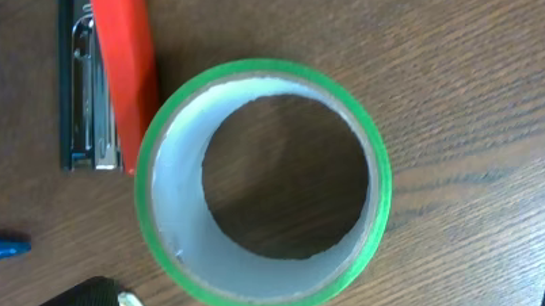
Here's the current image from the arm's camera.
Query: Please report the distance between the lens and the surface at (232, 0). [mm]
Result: 205
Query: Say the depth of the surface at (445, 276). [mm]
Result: 189
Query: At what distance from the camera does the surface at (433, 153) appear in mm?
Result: 189
